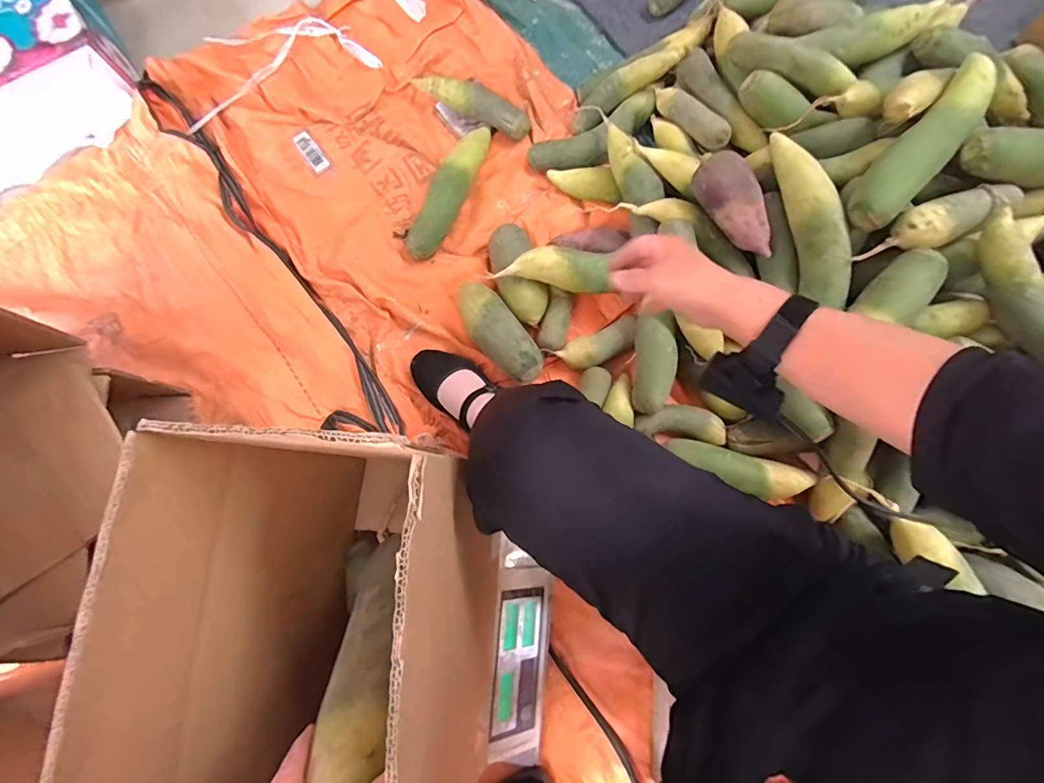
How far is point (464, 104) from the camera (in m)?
0.83
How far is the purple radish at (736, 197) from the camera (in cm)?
66.0
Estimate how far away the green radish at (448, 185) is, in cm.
80.5
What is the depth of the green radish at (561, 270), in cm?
71.8
